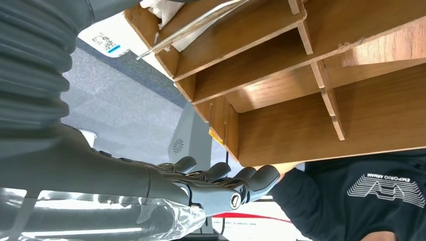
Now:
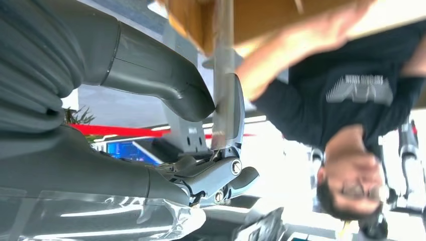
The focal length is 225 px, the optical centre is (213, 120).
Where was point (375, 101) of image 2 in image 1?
[404, 200]
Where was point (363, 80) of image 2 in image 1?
[387, 177]
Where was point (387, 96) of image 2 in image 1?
[417, 195]
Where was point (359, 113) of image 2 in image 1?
[388, 213]
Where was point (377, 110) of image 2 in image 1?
[408, 213]
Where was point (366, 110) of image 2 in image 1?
[396, 210]
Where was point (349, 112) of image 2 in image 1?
[375, 211]
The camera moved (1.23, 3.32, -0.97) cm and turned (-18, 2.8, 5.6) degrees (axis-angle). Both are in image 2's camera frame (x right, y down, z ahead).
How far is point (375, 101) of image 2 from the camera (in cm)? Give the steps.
Match in image 1: (404, 200)
Lens distortion: small
Without the rotation = (404, 200) rotated by (18, -2.8, -5.6) degrees = (381, 108)
Disparity in y = 108 − 101 = 7 px, too small to triangulate
Depth ≈ 74.3 cm
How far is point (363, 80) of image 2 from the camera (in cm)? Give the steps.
Match in image 1: (387, 177)
Lens distortion: small
Without the rotation = (387, 177) rotated by (18, -2.8, -5.6) degrees = (368, 89)
Disparity in y = 89 − 80 = 9 px, too small to triangulate
Depth ≈ 73.6 cm
